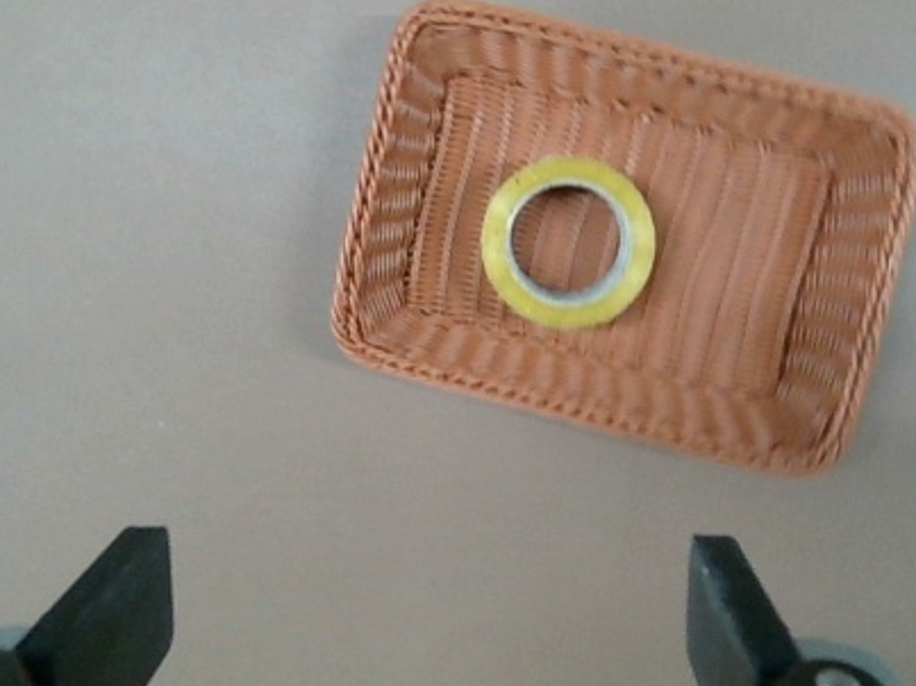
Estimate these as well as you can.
Left or right of the claw is the tape? Answer in JSON. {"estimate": "right"}
In the direction the gripper is pointing, how far off is the tape? (in cm) Round it. Answer in JSON. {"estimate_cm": 42}
